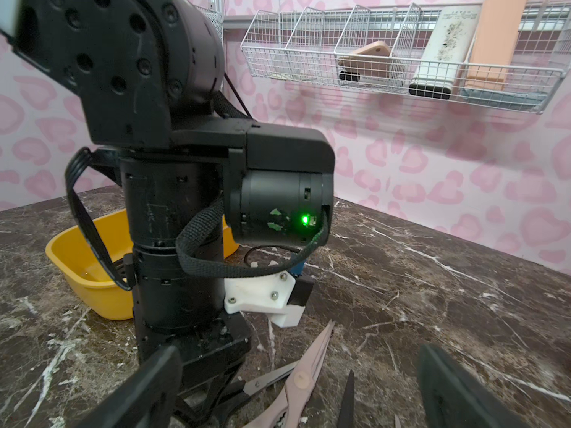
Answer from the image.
Tell me the distance from the viewpoint to point (435, 47). In centimeters, please.
It's about 41.3cm away.
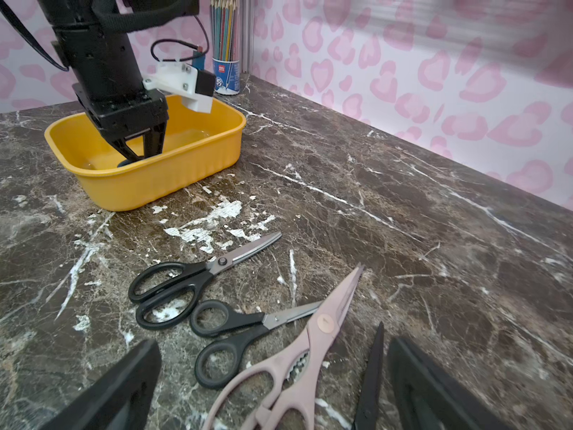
Tell me the distance from the viewpoint to point (530, 203). In centimeters, please.
It's about 42.8cm away.
